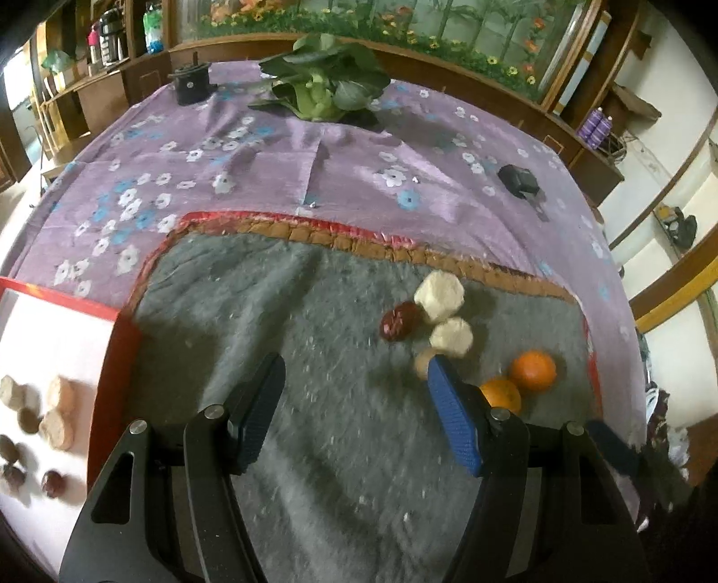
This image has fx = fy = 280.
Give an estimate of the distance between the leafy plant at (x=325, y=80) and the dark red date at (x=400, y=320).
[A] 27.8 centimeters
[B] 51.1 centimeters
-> [A]
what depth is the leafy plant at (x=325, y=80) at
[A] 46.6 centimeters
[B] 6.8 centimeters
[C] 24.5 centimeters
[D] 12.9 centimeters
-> [C]
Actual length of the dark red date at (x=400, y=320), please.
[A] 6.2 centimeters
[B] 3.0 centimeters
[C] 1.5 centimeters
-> [B]
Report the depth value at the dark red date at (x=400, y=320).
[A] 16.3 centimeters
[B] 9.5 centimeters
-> [A]
